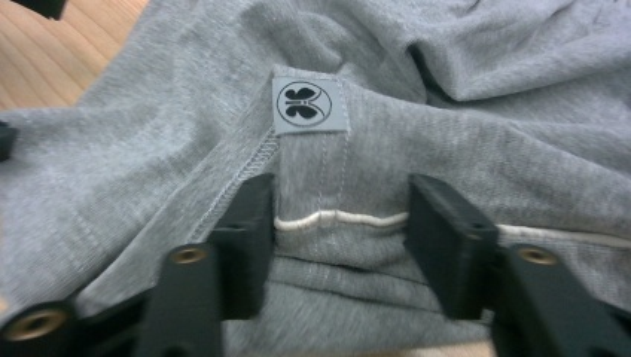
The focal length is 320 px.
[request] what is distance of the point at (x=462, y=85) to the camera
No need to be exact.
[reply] 14 cm
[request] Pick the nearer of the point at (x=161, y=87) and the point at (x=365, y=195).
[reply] the point at (x=365, y=195)
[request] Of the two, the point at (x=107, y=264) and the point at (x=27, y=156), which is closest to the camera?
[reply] the point at (x=107, y=264)
